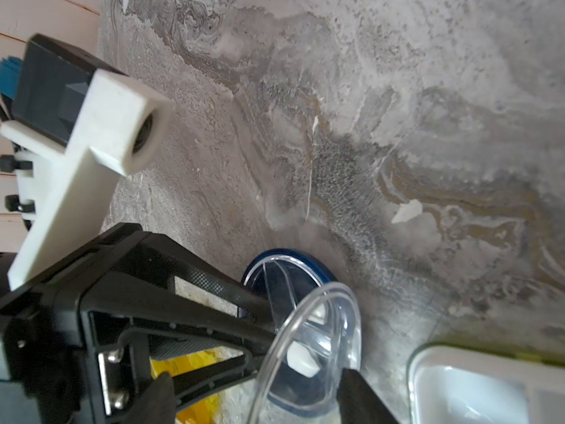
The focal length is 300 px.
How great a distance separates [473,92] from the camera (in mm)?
113

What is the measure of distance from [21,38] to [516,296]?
56.5 centimetres

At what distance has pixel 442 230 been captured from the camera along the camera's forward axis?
0.12 meters

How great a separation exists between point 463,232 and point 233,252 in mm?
135

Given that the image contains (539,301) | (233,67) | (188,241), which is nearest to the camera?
(539,301)

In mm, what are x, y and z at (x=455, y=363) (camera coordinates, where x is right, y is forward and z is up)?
(57, 104, -47)

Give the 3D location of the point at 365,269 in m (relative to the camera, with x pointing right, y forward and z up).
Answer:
(0.037, 0.139, -0.024)

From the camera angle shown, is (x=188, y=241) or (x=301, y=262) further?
(x=188, y=241)

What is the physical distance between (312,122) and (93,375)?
141 mm

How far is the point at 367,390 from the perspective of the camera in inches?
3.25

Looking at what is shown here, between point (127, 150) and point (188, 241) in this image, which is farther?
point (188, 241)

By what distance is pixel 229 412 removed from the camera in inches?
8.06

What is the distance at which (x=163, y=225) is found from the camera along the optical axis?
0.899ft

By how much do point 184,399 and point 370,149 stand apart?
126 millimetres

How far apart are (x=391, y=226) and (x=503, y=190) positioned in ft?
0.13

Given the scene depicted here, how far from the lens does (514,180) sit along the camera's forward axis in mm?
105

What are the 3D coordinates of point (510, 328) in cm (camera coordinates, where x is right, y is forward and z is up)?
(7.5, 10.5, -3.6)

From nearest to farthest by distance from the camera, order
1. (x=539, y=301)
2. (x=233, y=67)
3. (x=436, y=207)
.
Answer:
1. (x=539, y=301)
2. (x=436, y=207)
3. (x=233, y=67)

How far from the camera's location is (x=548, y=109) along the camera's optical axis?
0.10 meters

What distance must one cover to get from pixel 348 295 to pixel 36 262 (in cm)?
12.8

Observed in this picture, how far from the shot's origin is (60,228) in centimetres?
11.2

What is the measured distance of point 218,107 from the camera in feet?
0.71

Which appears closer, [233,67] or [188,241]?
[233,67]
